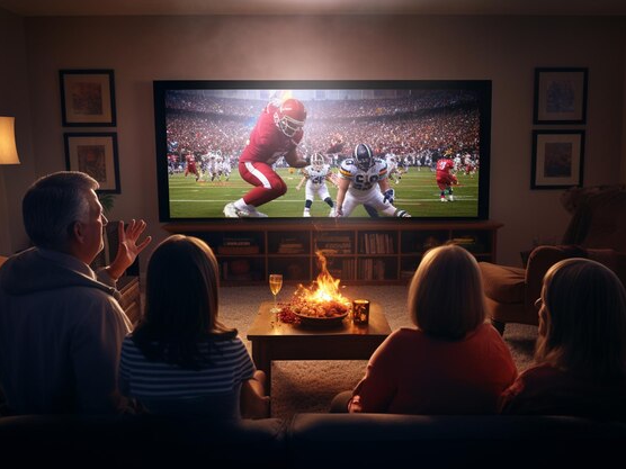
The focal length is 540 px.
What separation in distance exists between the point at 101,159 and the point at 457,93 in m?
3.64

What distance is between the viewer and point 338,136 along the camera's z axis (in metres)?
5.46

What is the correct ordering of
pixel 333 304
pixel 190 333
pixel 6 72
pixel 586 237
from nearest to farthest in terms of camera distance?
1. pixel 190 333
2. pixel 333 304
3. pixel 586 237
4. pixel 6 72

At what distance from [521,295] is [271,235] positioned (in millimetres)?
2933

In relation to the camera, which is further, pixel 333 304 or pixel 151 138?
pixel 151 138

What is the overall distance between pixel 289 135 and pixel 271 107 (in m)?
0.33

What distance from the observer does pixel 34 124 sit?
5486mm

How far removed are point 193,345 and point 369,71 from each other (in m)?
4.67

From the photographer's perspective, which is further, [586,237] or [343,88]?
[343,88]

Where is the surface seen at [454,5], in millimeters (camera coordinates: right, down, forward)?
(1325, -2155, 5095)

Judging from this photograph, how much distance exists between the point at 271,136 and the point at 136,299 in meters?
2.23

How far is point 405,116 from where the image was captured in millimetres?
5455

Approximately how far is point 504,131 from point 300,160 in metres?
2.14

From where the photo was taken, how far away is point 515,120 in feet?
18.4

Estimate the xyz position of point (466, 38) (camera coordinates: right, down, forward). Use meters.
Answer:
(1.55, -1.98, 5.49)

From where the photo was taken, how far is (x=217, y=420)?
1093mm

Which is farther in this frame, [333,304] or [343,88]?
[343,88]

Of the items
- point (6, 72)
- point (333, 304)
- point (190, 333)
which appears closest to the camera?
point (190, 333)

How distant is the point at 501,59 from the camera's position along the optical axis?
5.52 m

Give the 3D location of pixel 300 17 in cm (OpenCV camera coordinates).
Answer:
(-13, -216, 539)

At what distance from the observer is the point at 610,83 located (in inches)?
221

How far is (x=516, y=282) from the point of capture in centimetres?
355

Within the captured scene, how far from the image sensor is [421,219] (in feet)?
18.3
